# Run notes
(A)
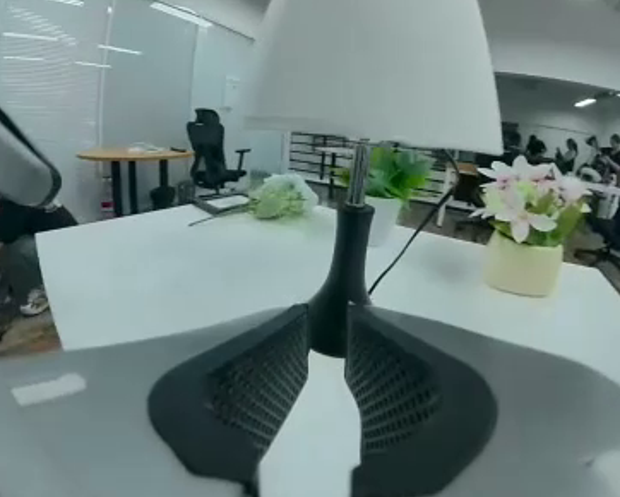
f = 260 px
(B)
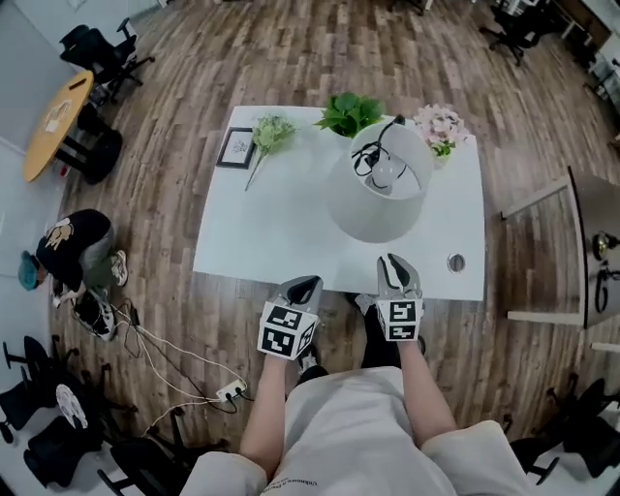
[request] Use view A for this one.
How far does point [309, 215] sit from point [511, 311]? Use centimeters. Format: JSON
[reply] {"answer_cm": 41.6}
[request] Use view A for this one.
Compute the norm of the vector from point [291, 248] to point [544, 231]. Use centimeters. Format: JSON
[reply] {"answer_cm": 38.4}
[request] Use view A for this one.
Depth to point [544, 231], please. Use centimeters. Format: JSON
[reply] {"answer_cm": 28.9}
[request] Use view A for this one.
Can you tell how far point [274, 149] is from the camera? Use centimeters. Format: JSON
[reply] {"answer_cm": 448.0}
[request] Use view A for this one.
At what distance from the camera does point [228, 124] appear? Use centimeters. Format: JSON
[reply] {"answer_cm": 335.2}
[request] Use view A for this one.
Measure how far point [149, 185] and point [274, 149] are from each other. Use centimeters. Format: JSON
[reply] {"answer_cm": 246.3}
